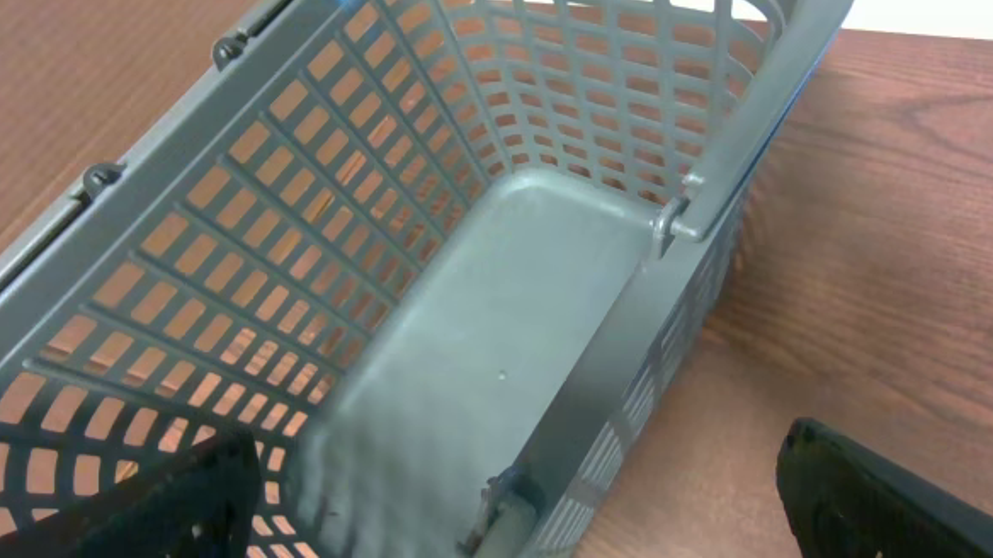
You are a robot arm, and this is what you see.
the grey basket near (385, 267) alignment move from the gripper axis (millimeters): left: 111; down: 145
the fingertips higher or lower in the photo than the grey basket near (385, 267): lower
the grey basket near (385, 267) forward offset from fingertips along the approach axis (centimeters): 34.3
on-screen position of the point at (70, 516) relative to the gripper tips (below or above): below
